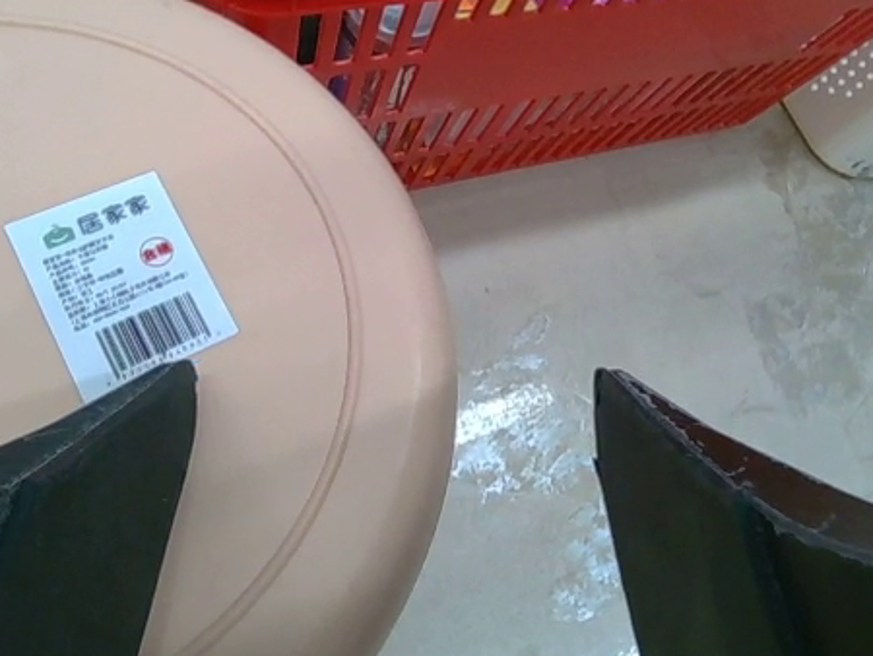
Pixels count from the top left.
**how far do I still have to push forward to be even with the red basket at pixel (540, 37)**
205 mm

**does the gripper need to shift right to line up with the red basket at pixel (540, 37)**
yes

